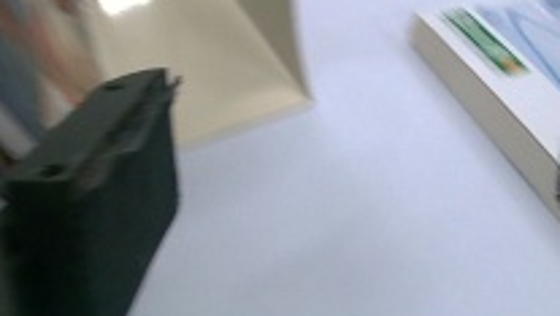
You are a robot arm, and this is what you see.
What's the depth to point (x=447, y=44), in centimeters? 26.3 centimeters
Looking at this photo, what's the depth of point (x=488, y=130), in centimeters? 25.0 centimeters
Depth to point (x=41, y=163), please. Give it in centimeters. 7.3 centimeters
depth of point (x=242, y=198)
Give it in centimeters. 22.3 centimeters
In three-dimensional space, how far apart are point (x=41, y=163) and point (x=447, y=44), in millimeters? 224 millimeters
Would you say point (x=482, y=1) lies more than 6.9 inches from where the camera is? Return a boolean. true
